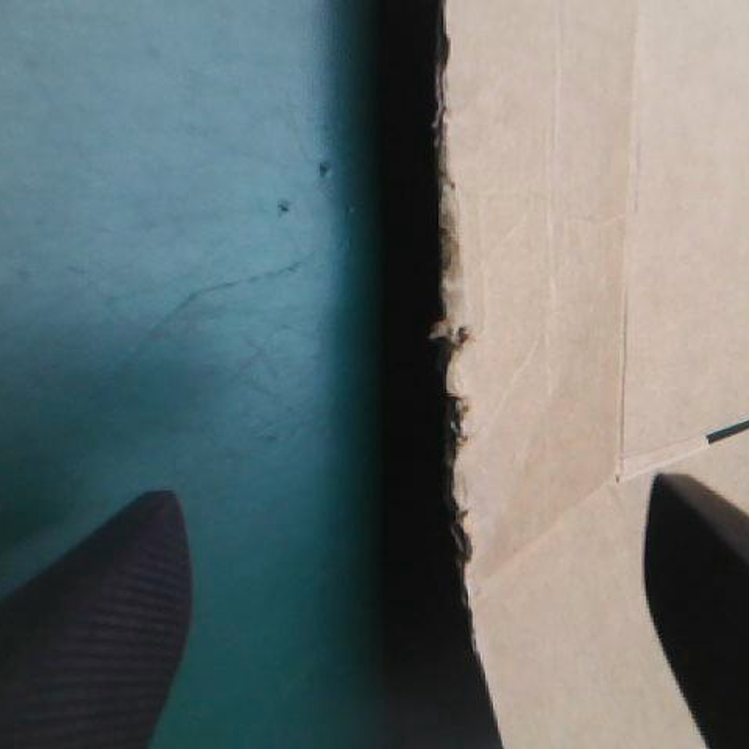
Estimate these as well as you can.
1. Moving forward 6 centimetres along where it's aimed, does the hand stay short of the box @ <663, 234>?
yes
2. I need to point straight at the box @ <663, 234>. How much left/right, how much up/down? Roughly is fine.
8 centimetres right, 1 centimetre up
